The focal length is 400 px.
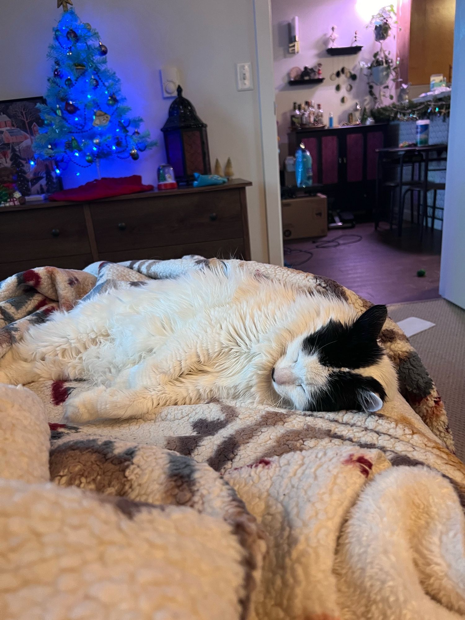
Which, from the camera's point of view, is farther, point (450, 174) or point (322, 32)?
point (322, 32)

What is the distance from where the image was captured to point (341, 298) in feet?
4.03

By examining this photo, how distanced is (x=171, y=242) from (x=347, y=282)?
1.62 metres

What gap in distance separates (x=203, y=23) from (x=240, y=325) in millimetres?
2502

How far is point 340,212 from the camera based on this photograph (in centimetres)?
587

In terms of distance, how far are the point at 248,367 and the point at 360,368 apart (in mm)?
301

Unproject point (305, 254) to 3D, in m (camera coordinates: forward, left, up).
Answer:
(4.34, -0.79, 0.61)

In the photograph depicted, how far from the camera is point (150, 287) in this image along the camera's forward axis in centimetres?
134

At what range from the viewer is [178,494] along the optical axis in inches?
18.3

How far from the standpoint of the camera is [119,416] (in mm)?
930

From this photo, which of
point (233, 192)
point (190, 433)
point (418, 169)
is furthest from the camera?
point (418, 169)

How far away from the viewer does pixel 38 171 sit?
110 inches

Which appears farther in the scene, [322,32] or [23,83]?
[322,32]

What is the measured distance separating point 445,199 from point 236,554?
9.19ft

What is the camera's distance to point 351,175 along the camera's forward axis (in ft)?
19.2

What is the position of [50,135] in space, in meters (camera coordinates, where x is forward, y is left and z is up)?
(2.44, 1.11, 1.07)

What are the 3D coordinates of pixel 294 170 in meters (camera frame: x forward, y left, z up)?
(5.46, -0.85, 1.90)

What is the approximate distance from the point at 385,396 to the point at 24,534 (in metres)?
0.79

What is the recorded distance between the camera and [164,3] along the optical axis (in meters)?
2.62

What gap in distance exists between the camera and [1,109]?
2.67m

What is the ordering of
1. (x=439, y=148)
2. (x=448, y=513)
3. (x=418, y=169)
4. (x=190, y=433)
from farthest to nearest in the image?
(x=418, y=169) > (x=439, y=148) > (x=190, y=433) > (x=448, y=513)

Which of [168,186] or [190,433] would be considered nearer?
[190,433]

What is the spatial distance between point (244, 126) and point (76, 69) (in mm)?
1145
